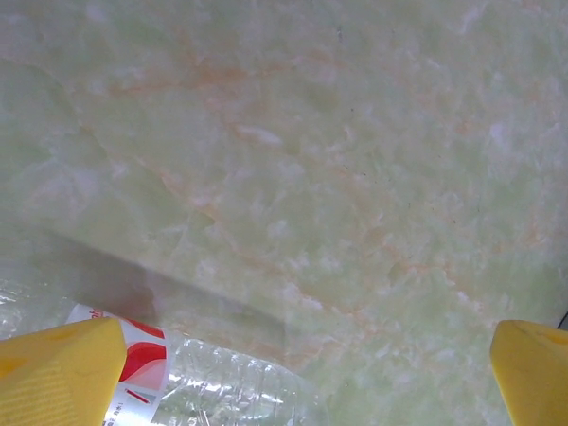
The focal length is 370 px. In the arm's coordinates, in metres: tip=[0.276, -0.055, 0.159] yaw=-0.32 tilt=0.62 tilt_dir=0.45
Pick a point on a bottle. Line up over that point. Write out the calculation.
Bottle: pixel (215, 385)
Spot straight below the gripper: (199, 225)
Offset right in the picture ≈ 0.008 m
Offset up in the picture ≈ -0.107 m
Picture right, in the arm's axes = (cos(yaw), sin(yaw)) = (cos(-0.32), sin(-0.32)) = (0.949, -0.315)
Picture up, in the arm's axes = (-sin(yaw), cos(yaw)) = (0.315, 0.949)
Move = offset right × picture right + offset up × picture up = 0.008 × (0.949, -0.315) + (-0.107) × (0.315, 0.949) = (-0.026, -0.104) m
Target = tip + move = (0.276, -0.055) + (-0.026, -0.104) = (0.250, -0.159) m
Distance to move = √((-0.026)² + (-0.104)²) = 0.107 m
Already lined up (within 0.02 m)? 0.107 ≥ 0.02, so no
